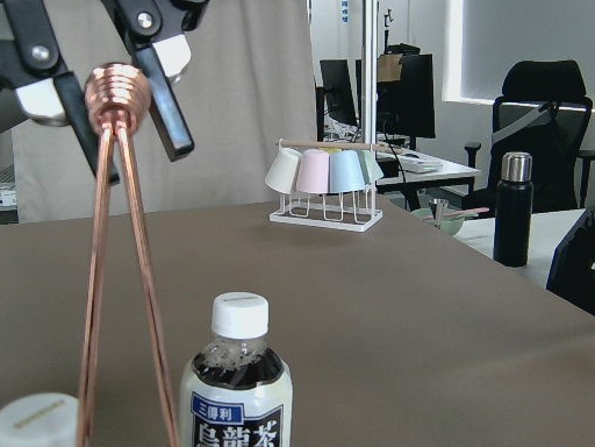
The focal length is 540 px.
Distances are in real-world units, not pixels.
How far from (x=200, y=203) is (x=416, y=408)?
1.484m

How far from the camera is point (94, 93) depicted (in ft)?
0.516

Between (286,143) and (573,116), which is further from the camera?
(573,116)

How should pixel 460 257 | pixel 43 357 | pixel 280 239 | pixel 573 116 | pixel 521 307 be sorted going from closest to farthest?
pixel 43 357 → pixel 521 307 → pixel 460 257 → pixel 280 239 → pixel 573 116

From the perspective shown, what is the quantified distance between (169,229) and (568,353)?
0.808 meters

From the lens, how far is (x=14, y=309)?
795 mm

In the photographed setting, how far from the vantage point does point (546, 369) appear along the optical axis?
2.021ft

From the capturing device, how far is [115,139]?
16.3 cm

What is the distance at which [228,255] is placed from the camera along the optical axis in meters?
1.004

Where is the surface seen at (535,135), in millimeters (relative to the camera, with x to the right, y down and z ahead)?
(1331, -494, 3056)

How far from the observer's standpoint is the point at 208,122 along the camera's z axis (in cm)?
187.3

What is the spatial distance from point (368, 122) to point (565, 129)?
2.110 meters

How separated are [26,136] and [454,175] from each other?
63.08 inches

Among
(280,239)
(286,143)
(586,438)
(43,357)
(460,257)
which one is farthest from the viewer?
(286,143)

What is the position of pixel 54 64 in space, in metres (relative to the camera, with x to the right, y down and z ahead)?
(-0.076, -0.050, 0.163)

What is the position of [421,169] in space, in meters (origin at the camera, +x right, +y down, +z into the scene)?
(0.513, -0.225, 2.249)

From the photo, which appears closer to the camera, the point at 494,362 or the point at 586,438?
the point at 586,438

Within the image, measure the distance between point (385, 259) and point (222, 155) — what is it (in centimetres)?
108.5

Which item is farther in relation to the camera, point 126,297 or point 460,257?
point 460,257

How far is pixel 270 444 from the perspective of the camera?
28.7cm

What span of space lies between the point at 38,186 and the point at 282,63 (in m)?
0.948

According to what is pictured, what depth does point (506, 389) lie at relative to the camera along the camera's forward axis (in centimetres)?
58.1

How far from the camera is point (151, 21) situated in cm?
17.2
